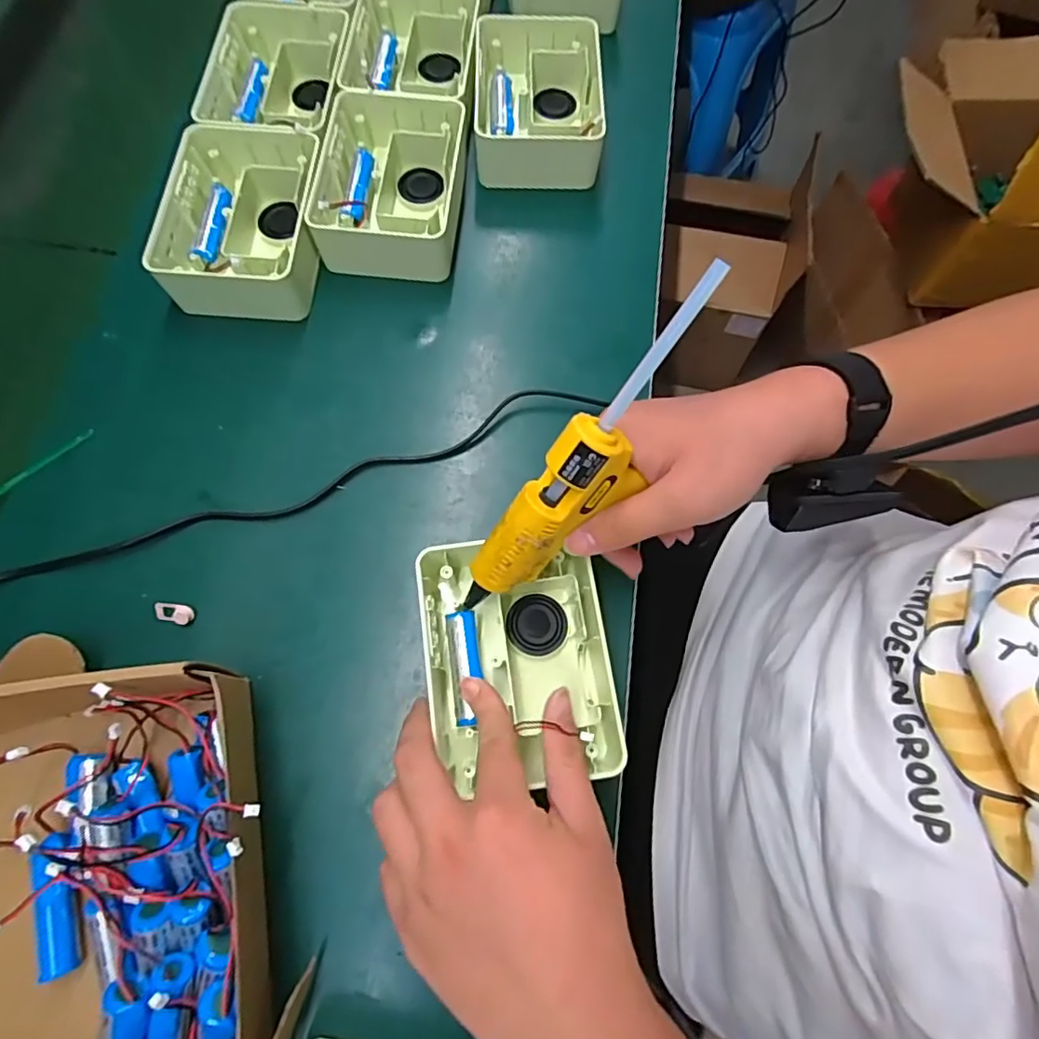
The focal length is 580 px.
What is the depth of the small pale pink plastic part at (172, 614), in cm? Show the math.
Endpoints: (153, 611), (195, 617)
Actual span ~ 2.7 cm
Apparent span = sqrt((195 - 153)**2 + (617 - 611)**2) = 42 px
Depth = focal length * actual span / apparent span = 580 * 2.7 / 42 = 37.3 cm
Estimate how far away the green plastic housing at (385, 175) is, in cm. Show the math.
Endpoints: (385, 93), (385, 278)
Actual span ~ 15.0 cm
Apparent span = 278 - 93 = 185 px
Depth = focal length * actual span / apparent span = 580 * 15.0 / 185 = 47.0 cm
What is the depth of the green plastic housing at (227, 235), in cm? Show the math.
Endpoints: (228, 123), (228, 318)
Actual span ~ 15.2 cm
Apparent span = 318 - 123 = 195 px
Depth = focal length * actual span / apparent span = 580 * 15.2 / 195 = 45.2 cm
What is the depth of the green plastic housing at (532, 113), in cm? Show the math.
Endpoints: (540, 15), (540, 190)
Actual span ~ 15.2 cm
Apparent span = 190 - 15 = 175 px
Depth = focal length * actual span / apparent span = 580 * 15.2 / 175 = 50.4 cm
